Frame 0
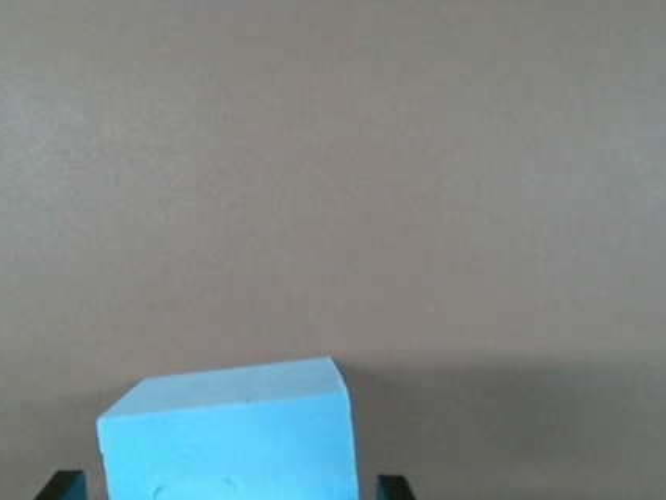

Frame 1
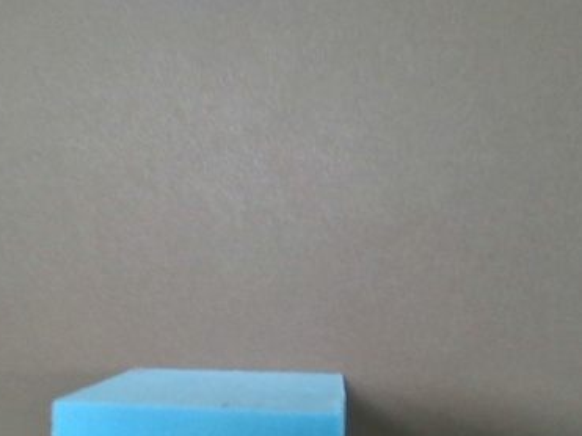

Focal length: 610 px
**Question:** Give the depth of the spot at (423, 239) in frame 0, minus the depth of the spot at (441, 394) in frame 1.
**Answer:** 3.3 centimeters

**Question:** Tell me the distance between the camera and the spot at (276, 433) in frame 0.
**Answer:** 13.5 centimeters

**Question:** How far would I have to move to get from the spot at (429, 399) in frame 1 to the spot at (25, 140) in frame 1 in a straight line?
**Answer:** 14.0 centimeters

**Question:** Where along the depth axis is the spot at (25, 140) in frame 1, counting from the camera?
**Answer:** 18.1 centimeters

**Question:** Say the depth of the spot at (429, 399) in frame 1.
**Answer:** 16.6 centimeters

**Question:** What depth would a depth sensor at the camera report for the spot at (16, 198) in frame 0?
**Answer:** 18.6 centimeters

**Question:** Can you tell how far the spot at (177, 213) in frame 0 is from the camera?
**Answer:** 19.1 centimeters

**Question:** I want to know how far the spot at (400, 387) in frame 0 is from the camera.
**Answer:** 19.7 centimeters

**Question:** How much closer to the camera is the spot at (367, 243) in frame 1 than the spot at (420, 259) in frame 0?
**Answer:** 2.6 centimeters

